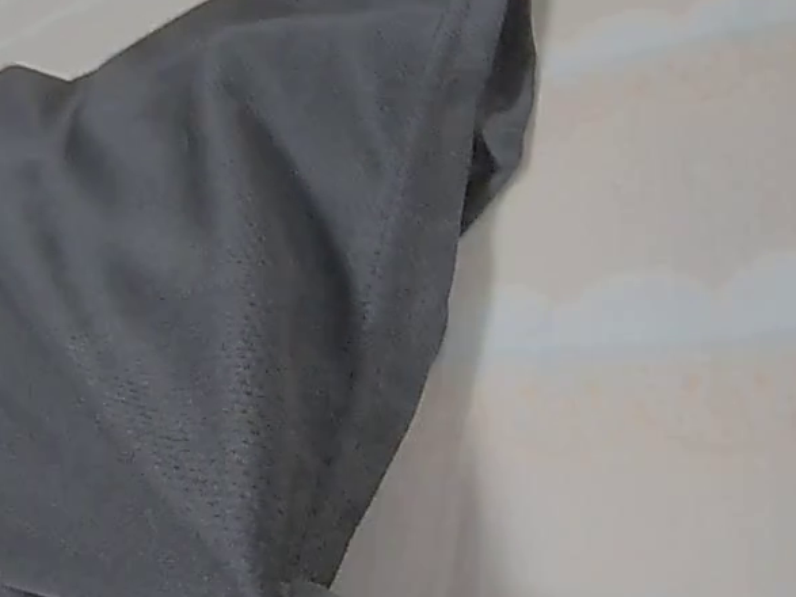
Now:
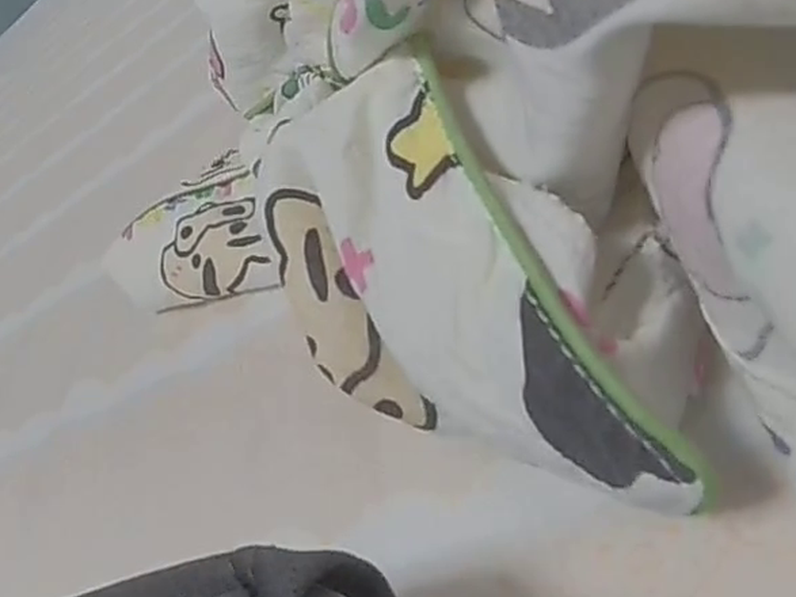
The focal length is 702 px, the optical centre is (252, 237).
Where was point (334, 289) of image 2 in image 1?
out of view
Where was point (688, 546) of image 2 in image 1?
out of view
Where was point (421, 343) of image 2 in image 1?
out of view
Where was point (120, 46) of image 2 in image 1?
out of view
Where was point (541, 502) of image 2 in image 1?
out of view
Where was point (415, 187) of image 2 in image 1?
out of view
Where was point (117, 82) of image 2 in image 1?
out of view
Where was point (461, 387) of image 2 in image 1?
out of view
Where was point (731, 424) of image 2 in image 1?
out of view
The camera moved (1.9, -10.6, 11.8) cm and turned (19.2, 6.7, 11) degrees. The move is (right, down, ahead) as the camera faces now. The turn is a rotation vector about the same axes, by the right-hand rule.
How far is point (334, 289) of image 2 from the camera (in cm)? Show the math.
In image 1: out of view, so can't triangulate
Estimated depth ≈ 11.8 cm
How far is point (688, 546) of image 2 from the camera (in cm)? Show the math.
In image 1: out of view, so can't triangulate
Estimated depth ≈ 9.3 cm
